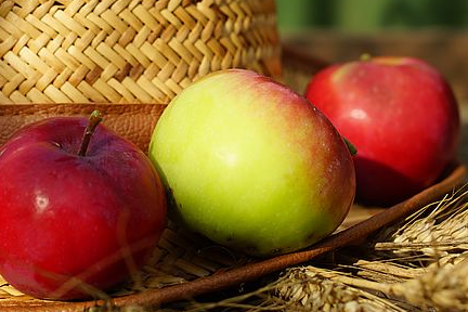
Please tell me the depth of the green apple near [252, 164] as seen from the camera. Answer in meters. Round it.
0.48 m
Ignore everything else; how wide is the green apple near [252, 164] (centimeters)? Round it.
7 cm
